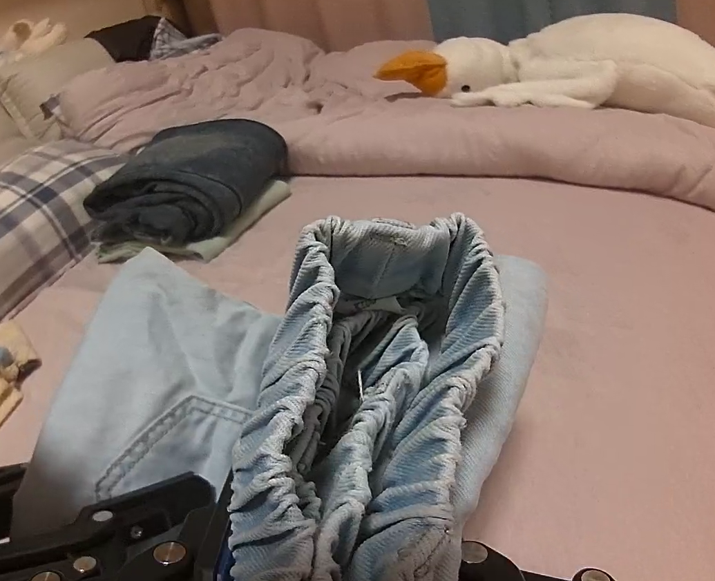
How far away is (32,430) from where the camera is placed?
0.819 ft

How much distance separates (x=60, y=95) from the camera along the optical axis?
23.44 inches

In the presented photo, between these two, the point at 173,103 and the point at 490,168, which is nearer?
the point at 490,168

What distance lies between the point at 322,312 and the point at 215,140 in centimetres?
42.0

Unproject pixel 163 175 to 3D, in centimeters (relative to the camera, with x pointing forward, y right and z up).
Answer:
(39.8, -19.5, 12.6)

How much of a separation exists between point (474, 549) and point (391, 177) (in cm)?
45.0

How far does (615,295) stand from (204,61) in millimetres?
883

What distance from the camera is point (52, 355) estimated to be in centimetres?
32.3

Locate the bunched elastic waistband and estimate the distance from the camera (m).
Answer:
(376, 416), 0.096 m

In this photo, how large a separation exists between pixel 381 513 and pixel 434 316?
58 mm

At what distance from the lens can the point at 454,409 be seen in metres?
0.091

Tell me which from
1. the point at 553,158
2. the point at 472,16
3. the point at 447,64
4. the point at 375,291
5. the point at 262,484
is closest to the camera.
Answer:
the point at 262,484

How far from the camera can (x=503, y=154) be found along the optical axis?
16.70 inches

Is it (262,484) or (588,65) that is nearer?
(262,484)

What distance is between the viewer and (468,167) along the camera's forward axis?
1.464 ft

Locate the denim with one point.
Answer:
[155, 360]

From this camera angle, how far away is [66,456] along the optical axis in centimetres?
12.0

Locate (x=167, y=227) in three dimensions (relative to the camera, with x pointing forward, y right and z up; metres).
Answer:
(0.394, -0.187, 0.068)

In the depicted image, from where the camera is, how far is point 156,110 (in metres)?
0.664
